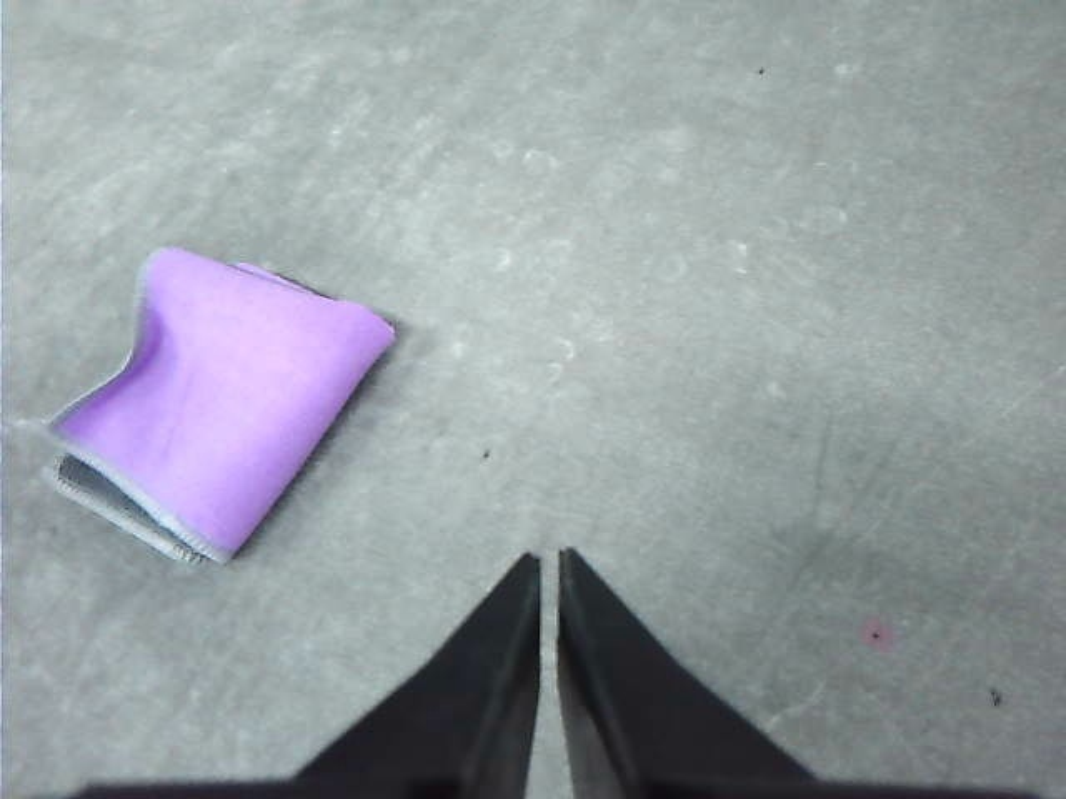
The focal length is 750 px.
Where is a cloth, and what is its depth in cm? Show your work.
Pixel: (222, 401)
Edges: (130, 532), (284, 279)
Size in pixels = √((284 − 130)² + (532 − 279)²) = 296 px
Actual size ≈ 13.3 cm
Distance = focal length × actual size / size in pixels = 750 × 13.3 / 296 = 33.7 cm
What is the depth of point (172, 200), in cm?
43.9
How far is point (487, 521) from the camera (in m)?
0.299
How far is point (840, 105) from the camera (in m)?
0.360
